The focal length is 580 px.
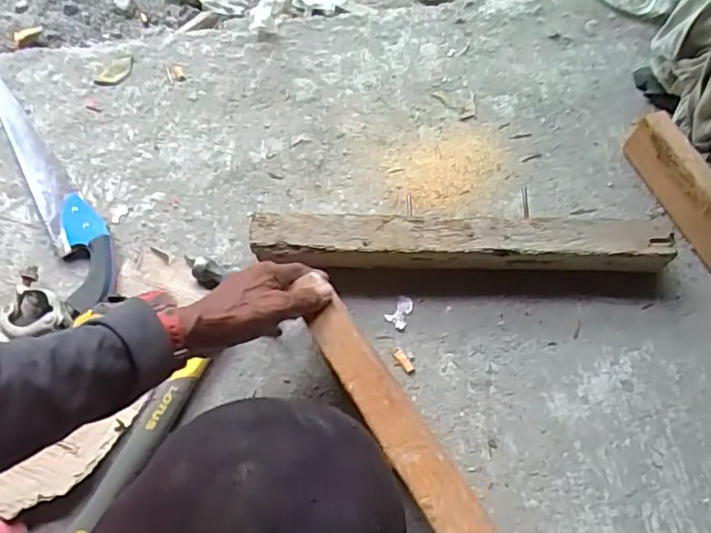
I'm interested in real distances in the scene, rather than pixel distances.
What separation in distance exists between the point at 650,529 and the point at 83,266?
699mm

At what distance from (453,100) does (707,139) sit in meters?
0.321

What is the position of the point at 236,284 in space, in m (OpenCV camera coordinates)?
(-0.107, 0.016, 0.523)

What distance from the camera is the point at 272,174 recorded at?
767mm

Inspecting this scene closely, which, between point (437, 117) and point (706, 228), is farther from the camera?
point (437, 117)

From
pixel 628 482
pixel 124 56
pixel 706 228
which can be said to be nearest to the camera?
pixel 628 482

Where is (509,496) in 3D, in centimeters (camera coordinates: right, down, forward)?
(16.0, 23.8, 60.3)

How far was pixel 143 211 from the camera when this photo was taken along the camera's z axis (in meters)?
0.751

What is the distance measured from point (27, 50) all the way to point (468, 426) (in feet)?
2.743

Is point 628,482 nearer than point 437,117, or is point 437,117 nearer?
point 628,482

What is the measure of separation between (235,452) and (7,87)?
838 millimetres

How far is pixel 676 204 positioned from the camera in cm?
72.3

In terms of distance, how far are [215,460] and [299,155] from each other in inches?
23.65

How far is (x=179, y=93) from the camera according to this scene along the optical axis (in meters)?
0.835

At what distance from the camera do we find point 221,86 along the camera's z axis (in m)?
0.833

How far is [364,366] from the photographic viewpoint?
53.3cm

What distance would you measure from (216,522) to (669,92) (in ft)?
2.629

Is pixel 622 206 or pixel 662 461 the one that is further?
pixel 622 206

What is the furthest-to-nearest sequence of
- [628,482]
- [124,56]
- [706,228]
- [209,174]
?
[124,56], [209,174], [706,228], [628,482]

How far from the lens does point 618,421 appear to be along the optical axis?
2.074 ft

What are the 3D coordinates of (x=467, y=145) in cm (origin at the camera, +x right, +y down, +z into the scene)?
(15.0, -16.2, 78.3)

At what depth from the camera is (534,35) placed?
87.7 cm

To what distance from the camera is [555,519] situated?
594 millimetres
